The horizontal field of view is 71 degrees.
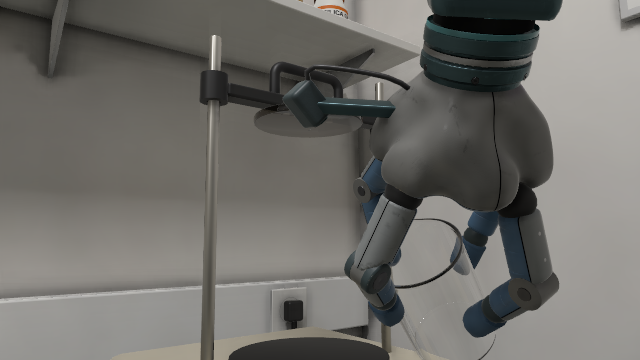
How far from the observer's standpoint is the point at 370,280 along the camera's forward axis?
26.2 cm

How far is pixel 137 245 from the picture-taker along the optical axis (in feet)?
2.538

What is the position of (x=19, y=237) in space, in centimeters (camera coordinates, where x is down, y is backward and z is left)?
(8.7, -67.4, 45.5)

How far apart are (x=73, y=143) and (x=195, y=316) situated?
357mm

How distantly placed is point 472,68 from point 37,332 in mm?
698

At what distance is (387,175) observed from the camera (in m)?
0.256

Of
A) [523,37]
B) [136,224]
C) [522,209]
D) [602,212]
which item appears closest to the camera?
[523,37]

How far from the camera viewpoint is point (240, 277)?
88.1 centimetres

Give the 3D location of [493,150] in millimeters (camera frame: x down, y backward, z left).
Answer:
(-15, -233, -91)

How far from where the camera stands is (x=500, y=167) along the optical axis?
0.760 feet

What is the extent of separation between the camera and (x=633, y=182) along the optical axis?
2.060 ft

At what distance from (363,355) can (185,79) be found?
62.6cm

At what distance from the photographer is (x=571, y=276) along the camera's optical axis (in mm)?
684

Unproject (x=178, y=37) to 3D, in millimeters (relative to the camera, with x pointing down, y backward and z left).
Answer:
(-256, -802, 255)

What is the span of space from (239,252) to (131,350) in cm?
25.8

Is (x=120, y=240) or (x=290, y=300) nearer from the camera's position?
(x=120, y=240)

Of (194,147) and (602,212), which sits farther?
(194,147)

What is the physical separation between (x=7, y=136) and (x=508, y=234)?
0.730 meters

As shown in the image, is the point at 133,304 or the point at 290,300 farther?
the point at 290,300

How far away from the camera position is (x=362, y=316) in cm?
100.8

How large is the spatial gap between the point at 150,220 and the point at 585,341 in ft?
2.386

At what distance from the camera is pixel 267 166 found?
0.948 meters

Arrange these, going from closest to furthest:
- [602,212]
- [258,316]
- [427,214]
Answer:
[602,212]
[258,316]
[427,214]
